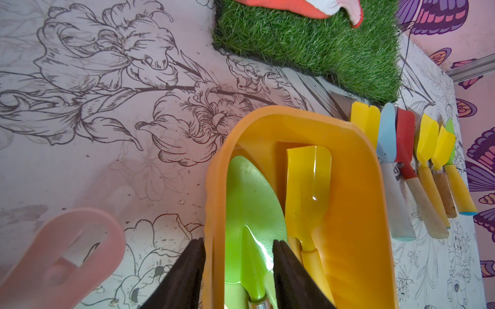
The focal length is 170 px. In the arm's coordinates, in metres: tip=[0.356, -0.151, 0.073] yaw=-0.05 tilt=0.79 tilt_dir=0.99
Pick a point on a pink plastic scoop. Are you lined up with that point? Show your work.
Pink plastic scoop: pixel (45, 282)
Spot straight below the gripper: (221, 236)
Error right in the picture ≈ -0.087 m
Error up in the picture ≈ -0.009 m
Picture right, in the arm's axes = (cos(yaw), sin(yaw)) = (cos(-0.05), sin(-0.05)) = (0.999, -0.050)
Picture up, in the arm's axes = (-sin(yaw), cos(yaw)) = (0.050, 0.999)
Move = error right · picture right + error up · picture up = -0.087 · (0.999, -0.050) + (-0.009) · (0.050, 0.999) = (-0.087, -0.005) m
Target = tip + move = (0.356, -0.151) + (-0.087, -0.005) = (0.269, -0.156) m
Length of the move = √((-0.087)² + (-0.005)²) = 0.087 m
Lined up (within 0.02 m)? 0.087 ≥ 0.02, so no
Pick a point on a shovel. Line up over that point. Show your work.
Shovel: pixel (310, 159)
Spot straight below the gripper: (221, 236)
Error right in the picture ≈ 0.082 m
Error up in the picture ≈ 0.055 m
Picture right, in the arm's axes = (cos(yaw), sin(yaw)) = (cos(-0.05), sin(-0.05)) = (0.999, -0.050)
Picture up, in the arm's axes = (-sin(yaw), cos(yaw)) = (0.050, 0.999)
Move = error right · picture right + error up · picture up = 0.082 · (0.999, -0.050) + 0.055 · (0.050, 0.999) = (0.085, 0.051) m
Target = tip + move = (0.356, -0.151) + (0.085, 0.051) = (0.441, -0.100) m
Length of the move = √(0.085² + 0.051²) = 0.099 m
Lined up before the move (within 0.02 m)? 0.099 ≥ 0.02, so no
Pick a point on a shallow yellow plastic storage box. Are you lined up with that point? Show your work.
Shallow yellow plastic storage box: pixel (351, 237)
Spot straight below the gripper: (221, 236)
Error right in the picture ≈ 0.124 m
Error up in the picture ≈ -0.012 m
Picture right, in the arm's axes = (cos(yaw), sin(yaw)) = (cos(-0.05), sin(-0.05)) = (0.999, -0.050)
Picture up, in the arm's axes = (-sin(yaw), cos(yaw)) = (0.050, 0.999)
Move = error right · picture right + error up · picture up = 0.124 · (0.999, -0.050) + (-0.012) · (0.050, 0.999) = (0.123, -0.018) m
Target = tip + move = (0.356, -0.151) + (0.123, -0.018) = (0.479, -0.169) m
Length of the move = √(0.123² + (-0.018)²) = 0.124 m
Lined up (within 0.02 m)? 0.124 ≥ 0.02, so no
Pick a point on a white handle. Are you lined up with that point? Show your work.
White handle: pixel (403, 233)
Spot straight below the gripper: (221, 236)
Error right in the picture ≈ 0.250 m
Error up in the picture ≈ -0.024 m
Picture right, in the arm's axes = (cos(yaw), sin(yaw)) = (cos(-0.05), sin(-0.05)) = (0.999, -0.050)
Picture up, in the arm's axes = (-sin(yaw), cos(yaw)) = (0.050, 0.999)
Move = error right · picture right + error up · picture up = 0.250 · (0.999, -0.050) + (-0.024) · (0.050, 0.999) = (0.249, -0.036) m
Target = tip + move = (0.356, -0.151) + (0.249, -0.036) = (0.605, -0.187) m
Length of the move = √(0.249² + (-0.036)²) = 0.252 m
Lined up (within 0.02 m)? 0.252 ≥ 0.02, so no
